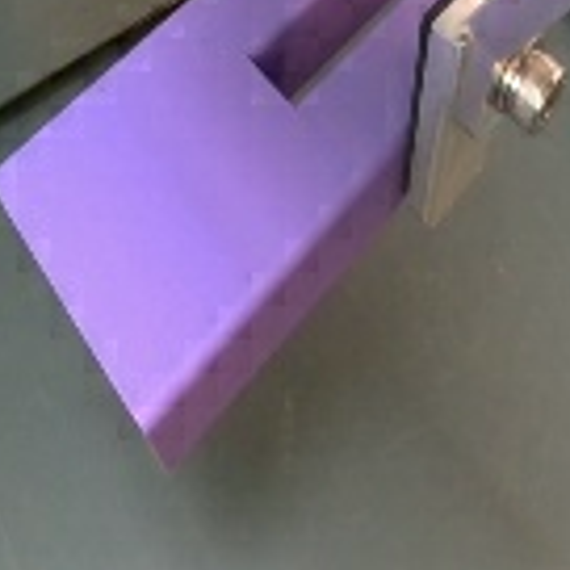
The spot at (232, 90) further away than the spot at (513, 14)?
Yes
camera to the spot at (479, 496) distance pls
17.8 cm
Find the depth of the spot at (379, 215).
13.6 cm
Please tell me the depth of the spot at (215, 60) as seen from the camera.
13.6 cm
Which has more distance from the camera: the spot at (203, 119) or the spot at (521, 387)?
The spot at (521, 387)
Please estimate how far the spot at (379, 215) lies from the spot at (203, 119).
3.9 cm
